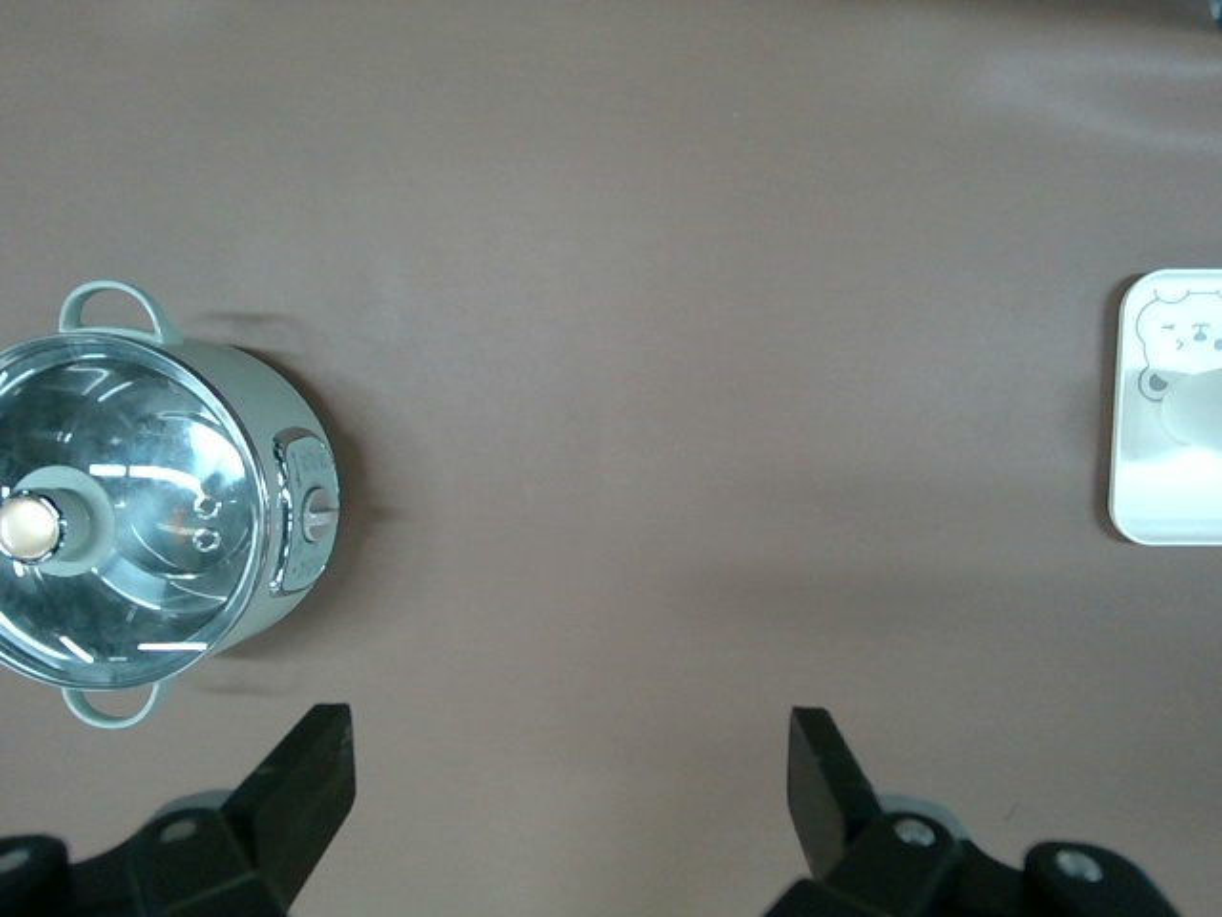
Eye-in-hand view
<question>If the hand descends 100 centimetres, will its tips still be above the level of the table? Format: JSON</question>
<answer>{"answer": false}</answer>
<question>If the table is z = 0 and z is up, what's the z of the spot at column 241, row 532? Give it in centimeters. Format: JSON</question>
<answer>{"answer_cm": 5.4}</answer>
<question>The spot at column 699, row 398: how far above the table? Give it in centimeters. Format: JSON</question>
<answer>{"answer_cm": 0.0}</answer>
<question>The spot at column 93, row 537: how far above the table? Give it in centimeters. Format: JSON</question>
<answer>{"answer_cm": 16.0}</answer>
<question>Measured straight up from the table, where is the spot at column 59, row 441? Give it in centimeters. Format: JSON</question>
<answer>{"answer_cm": 9.3}</answer>
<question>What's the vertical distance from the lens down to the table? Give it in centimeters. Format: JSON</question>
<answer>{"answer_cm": 61.1}</answer>
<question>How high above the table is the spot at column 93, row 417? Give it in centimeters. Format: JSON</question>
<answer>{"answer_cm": 8.0}</answer>
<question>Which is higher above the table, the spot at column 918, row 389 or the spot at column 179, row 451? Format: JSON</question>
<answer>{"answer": "spot at column 179, row 451"}</answer>
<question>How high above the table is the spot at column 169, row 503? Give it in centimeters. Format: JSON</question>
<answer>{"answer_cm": 4.7}</answer>
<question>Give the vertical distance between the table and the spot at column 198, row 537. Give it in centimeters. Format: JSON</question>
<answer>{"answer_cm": 5.0}</answer>
